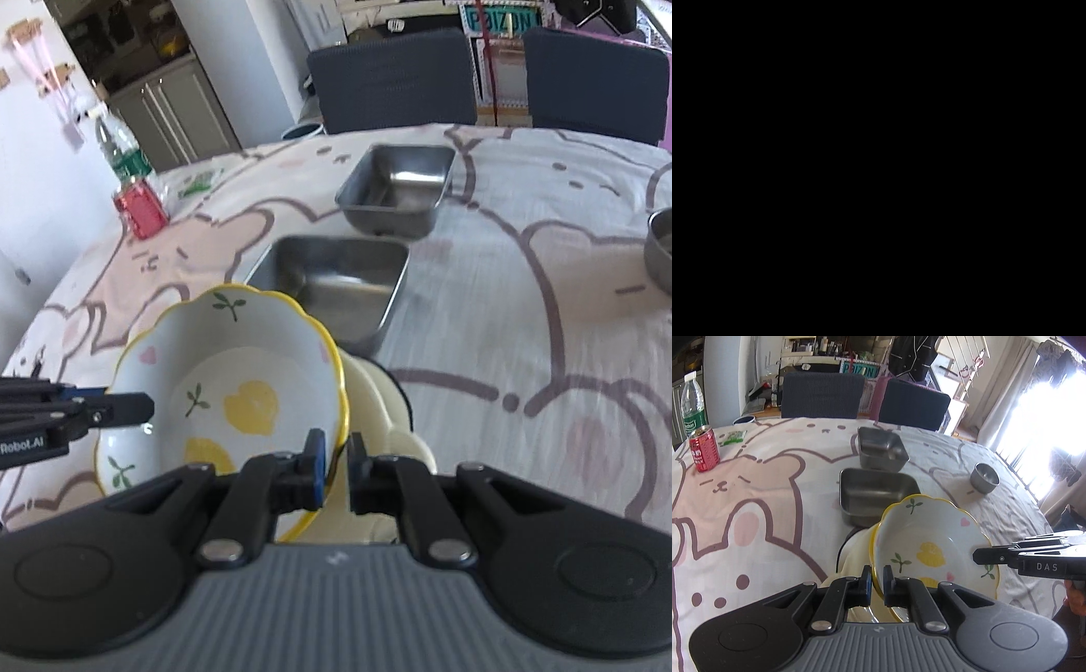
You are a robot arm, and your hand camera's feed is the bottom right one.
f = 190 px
A straight line from the surface at (965,547) to the larger steel tray at (876,491) would be 19.9 centimetres long.
The distance between the lens and the larger steel tray at (876,491) is 35.4 centimetres.
The table at (763,481) appears at a camera distance of 31.3 centimetres.
Behind the floral bowl at (933,548), at a greater camera distance, sits the surface at (807,431), by 24.5 centimetres.
Of the surface at (965,399) and the surface at (955,430), the lower depth value goes to the surface at (965,399).
The distance between the lens and the surface at (859,431) is 41.7 centimetres.
